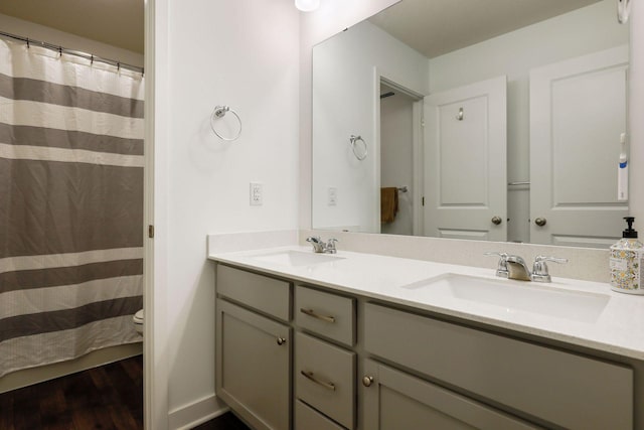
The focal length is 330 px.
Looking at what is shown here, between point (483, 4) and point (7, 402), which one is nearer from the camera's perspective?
point (483, 4)

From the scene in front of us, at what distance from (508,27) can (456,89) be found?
0.84 feet

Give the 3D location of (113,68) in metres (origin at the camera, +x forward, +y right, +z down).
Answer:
(2.14, -1.35, -0.94)

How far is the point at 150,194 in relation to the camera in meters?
1.39

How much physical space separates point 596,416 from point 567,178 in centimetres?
76

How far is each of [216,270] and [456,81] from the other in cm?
134

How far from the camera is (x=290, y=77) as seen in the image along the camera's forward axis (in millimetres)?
1930

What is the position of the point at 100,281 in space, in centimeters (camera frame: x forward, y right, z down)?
(212, -142, 42)

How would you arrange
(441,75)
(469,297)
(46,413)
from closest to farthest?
(469,297) < (441,75) < (46,413)

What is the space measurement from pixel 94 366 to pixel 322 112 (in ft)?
7.01

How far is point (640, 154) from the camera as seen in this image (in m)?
0.92

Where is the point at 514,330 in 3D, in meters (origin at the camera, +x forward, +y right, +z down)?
(0.67, 0.39, 0.23)

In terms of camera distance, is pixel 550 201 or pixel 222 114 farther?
pixel 222 114

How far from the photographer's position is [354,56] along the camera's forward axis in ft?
5.72

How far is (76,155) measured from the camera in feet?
6.61

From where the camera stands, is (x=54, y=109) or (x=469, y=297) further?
(x=54, y=109)

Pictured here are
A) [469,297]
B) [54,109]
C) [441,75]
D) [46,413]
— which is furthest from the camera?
[54,109]

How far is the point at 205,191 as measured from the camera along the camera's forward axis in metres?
1.56

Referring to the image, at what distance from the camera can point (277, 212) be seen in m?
1.86

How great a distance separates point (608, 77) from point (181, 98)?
1573 mm

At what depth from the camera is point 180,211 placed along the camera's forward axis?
4.86 feet

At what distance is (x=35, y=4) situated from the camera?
1.99m

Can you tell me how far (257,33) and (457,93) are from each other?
109 centimetres
